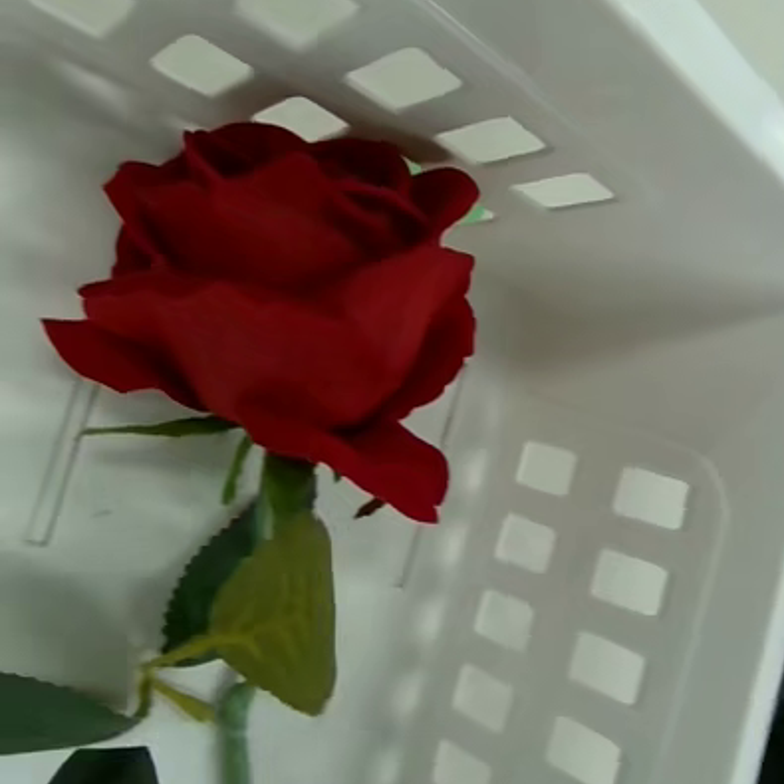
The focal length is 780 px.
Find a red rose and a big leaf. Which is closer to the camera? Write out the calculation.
Red rose: at (318, 304), depth ≈ 14.0 cm
Big leaf: at (44, 723), depth ≈ 17.3 cm
Comparison: 14.0 < 17.3
Answer: red rose
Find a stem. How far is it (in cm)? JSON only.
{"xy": [233, 709], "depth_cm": 21.3}
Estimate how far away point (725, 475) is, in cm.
22.0
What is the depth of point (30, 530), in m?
0.18
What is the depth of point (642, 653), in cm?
22.3
